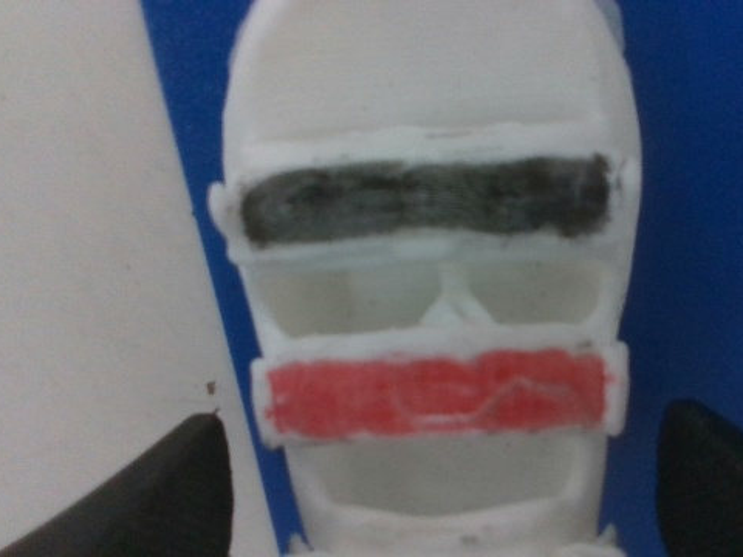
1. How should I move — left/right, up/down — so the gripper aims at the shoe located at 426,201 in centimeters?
left: 0.5 / up: 4.8
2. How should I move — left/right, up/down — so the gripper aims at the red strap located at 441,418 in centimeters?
left: 0.3 / up: 2.1
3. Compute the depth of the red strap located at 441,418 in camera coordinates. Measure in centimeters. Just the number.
9.1
